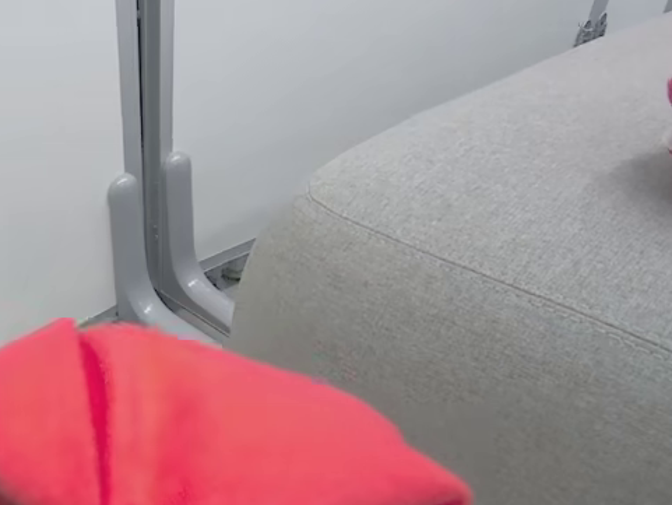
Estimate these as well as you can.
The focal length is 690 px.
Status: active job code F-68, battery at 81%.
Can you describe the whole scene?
A grey fabric-covered piece of furniture with rounded edges fills much of the right side. Behind it are white panels and a grey metal frame with curved feet. A bright pinkish-red object is in the lower left, and a bit of something similar in colour shows at the right edge.
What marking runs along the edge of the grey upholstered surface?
A stitched seam runs along its edge.
Which of the spot at pixel (32, 416) and the spot at pixel (48, 58) is the camera farther from?
The spot at pixel (48, 58)
Tell me the distance from the viewpoint to the seat at (637, 311).
About 39.2 cm
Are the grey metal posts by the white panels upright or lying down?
Upright
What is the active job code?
The active job code is F-68.
Depth reading at the spot at pixel (393, 368)?
About 44.6 cm
